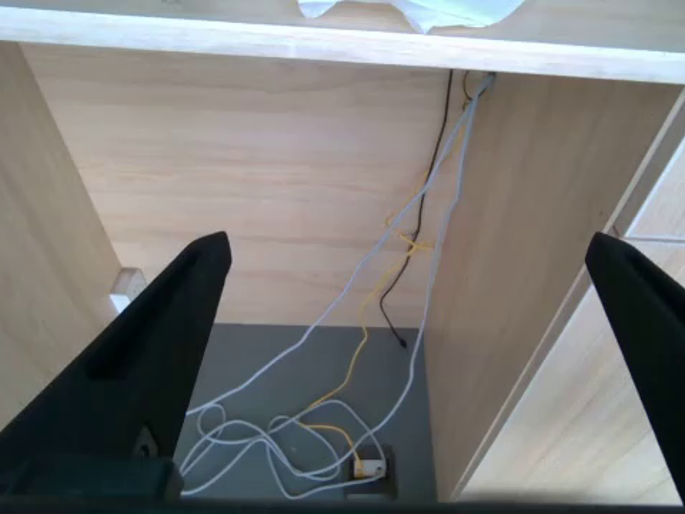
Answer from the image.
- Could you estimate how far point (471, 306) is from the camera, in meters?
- 0.817 meters
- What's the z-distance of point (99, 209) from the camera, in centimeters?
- 108.0 centimeters
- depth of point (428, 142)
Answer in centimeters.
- 91.2 centimeters
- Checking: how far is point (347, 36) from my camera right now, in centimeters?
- 25.2 centimeters
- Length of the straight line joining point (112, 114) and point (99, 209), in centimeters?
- 24.5 centimeters
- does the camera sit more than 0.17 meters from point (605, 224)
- Yes
